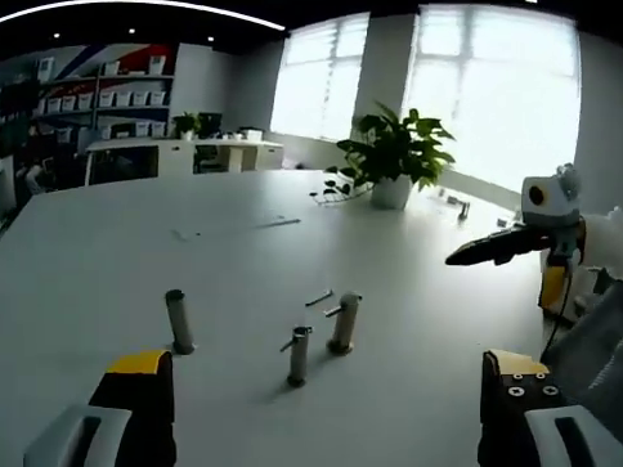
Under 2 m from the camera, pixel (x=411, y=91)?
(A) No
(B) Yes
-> (A)
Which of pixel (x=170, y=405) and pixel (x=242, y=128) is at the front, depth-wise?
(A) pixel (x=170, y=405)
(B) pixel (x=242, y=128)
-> (A)
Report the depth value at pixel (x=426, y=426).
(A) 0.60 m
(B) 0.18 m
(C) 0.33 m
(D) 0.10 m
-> (B)
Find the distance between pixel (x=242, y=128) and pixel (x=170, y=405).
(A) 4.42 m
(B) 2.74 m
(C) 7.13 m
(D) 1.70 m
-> (A)
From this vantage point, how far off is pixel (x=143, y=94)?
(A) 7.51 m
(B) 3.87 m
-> (B)
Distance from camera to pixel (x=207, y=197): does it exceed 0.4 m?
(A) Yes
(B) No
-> (A)
